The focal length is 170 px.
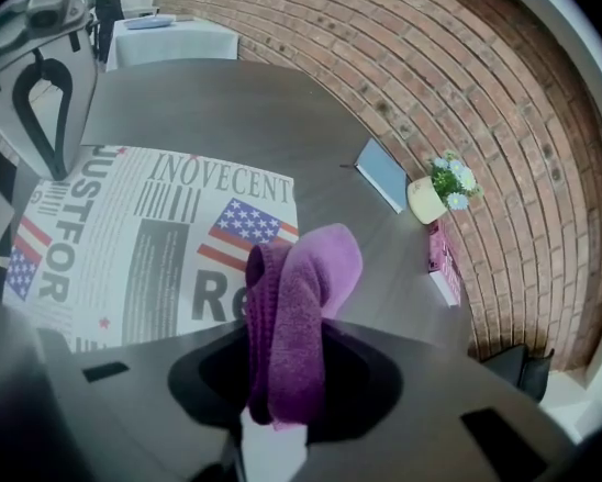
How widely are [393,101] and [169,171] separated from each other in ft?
2.019

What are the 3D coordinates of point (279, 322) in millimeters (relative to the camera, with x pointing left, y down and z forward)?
(9, 36, 69)

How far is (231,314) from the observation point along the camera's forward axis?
99 mm

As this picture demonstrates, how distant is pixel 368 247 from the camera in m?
0.247

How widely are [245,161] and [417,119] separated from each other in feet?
1.752

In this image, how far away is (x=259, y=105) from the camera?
0.826 ft

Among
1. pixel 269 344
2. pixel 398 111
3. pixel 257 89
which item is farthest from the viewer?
pixel 398 111

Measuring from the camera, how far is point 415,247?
338 millimetres

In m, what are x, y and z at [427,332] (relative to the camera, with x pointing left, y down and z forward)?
(-0.255, 0.180, 0.268)

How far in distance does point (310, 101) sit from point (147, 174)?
1.447ft

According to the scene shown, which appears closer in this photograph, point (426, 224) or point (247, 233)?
point (247, 233)

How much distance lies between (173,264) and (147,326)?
4.3cm

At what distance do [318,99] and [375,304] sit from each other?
1.747 feet

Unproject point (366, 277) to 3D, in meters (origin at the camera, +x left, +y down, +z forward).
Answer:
(-0.091, 0.050, 0.223)

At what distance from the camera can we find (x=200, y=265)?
99mm

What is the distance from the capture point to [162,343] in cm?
7.4

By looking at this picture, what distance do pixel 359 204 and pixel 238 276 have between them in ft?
0.780

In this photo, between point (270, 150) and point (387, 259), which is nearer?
point (270, 150)

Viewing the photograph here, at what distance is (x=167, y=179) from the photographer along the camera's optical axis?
4.05 inches

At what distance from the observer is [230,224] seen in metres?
0.119

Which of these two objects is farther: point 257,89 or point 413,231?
point 413,231

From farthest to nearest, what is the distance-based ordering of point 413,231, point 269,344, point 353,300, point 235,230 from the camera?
1. point 413,231
2. point 353,300
3. point 235,230
4. point 269,344

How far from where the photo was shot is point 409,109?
14.81 inches
